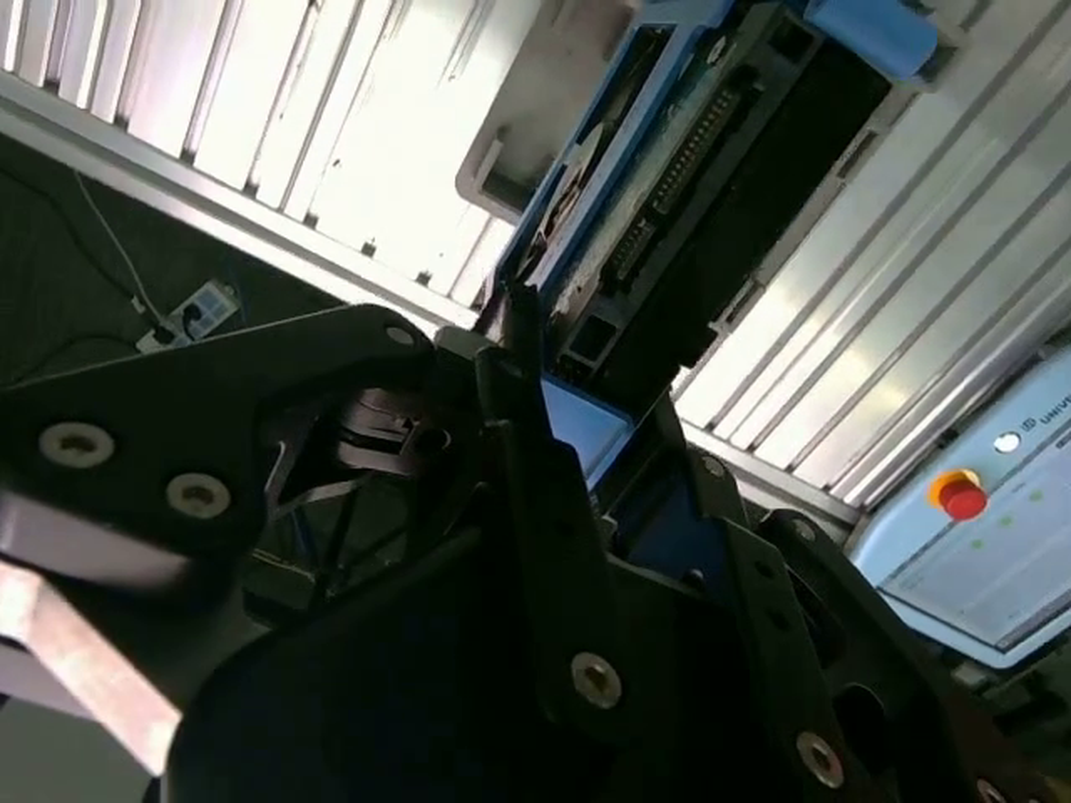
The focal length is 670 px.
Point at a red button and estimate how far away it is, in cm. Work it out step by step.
Location: (958, 496)
Opposite edges: (956, 470), (956, 521)
Size in pixels = 521 - 470 = 51 px
True size ≈ 3.5 cm
Distance = focal length · true size / size in pixels = 670 · 3.5 / 51 = 46.0 cm
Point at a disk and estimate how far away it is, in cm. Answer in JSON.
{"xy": [720, 151], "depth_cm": 10.8}
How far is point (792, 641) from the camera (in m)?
0.08
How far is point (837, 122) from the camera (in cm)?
10.3
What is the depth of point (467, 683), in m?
0.07
